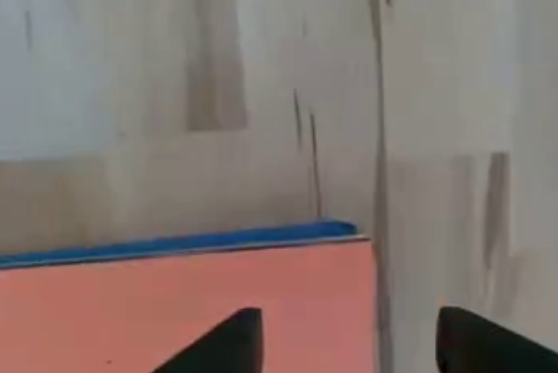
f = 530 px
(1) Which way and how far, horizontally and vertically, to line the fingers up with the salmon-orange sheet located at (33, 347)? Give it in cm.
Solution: You'd go 9.5 cm left and 2.9 cm down.
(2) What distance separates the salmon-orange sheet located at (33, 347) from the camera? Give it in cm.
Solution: That's 16.1 cm.
